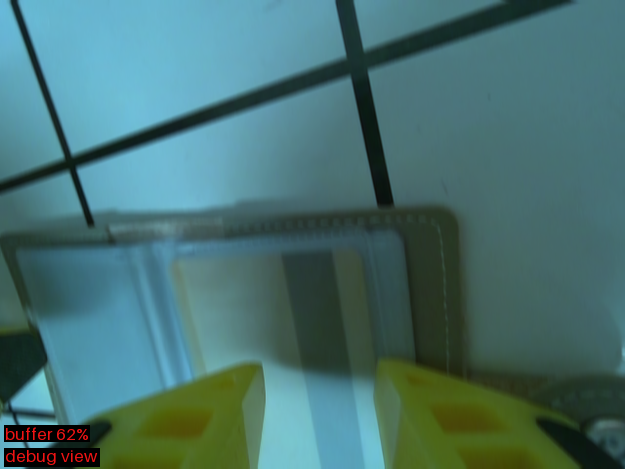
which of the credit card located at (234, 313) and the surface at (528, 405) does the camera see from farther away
the credit card located at (234, 313)
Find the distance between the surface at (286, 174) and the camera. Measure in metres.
0.096 meters
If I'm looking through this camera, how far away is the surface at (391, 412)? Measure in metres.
0.077 meters
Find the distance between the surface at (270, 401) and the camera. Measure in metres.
0.114 meters
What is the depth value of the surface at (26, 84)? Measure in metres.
0.123 meters
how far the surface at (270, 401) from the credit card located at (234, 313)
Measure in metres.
0.029 meters
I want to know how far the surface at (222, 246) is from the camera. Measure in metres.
0.108 meters
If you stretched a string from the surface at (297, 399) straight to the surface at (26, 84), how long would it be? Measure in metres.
0.131 meters
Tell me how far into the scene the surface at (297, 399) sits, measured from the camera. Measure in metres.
0.109 meters
